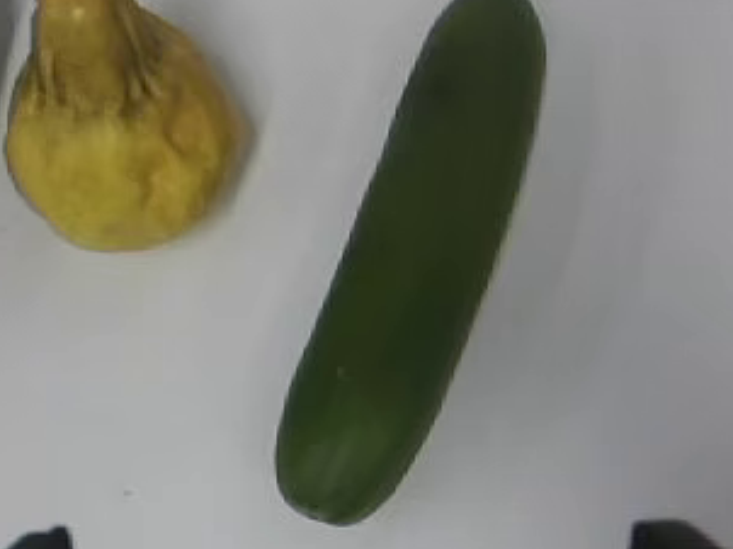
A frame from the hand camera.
At which pixel can you see a cucumber, and how far away, in millimeters?
=> (x=416, y=241), 343 millimeters
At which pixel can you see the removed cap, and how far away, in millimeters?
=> Can't see any removed cap
